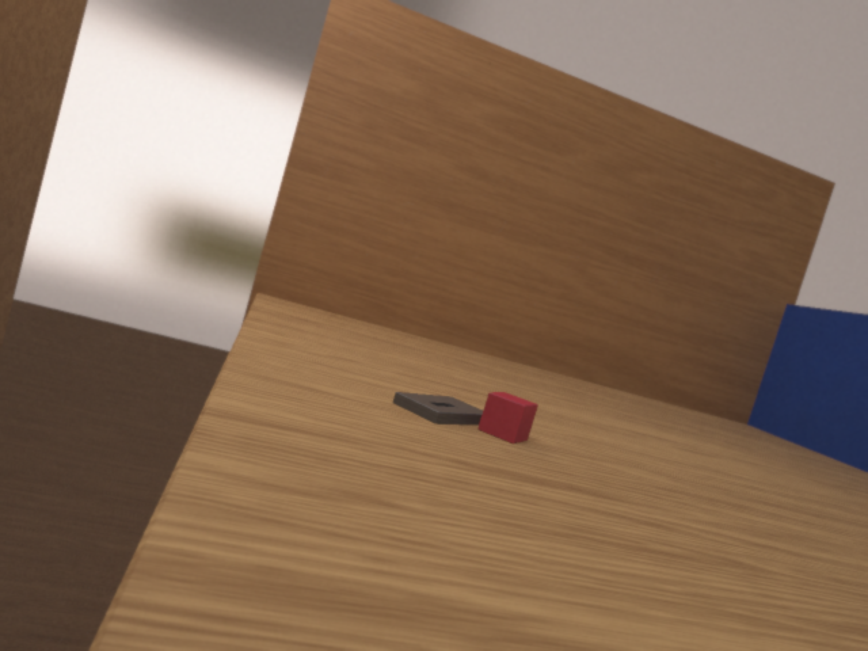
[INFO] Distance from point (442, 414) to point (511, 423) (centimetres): 5
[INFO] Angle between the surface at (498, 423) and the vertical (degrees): 0
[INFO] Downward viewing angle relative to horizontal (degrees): 4
